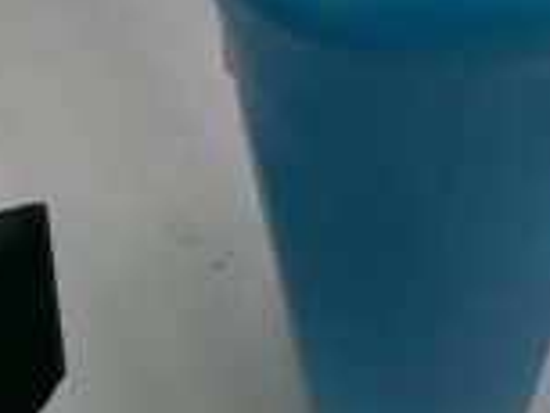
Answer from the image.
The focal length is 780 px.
From the viewpoint of this photo, point (x=73, y=400) is 210 mm away.
Looking at the bottle at (x=436, y=123) and point (x=192, y=299), what sits nearer the lens is the bottle at (x=436, y=123).
The range from the camera to point (x=390, y=181) is 73 mm.
Point (x=26, y=350) is at a depth of 92 mm.
The estimated depth of point (x=386, y=271) from the camera is 85 mm.
The real-world distance between point (x=192, y=299) and the bottle at (x=436, y=123) is approximately 166 mm.
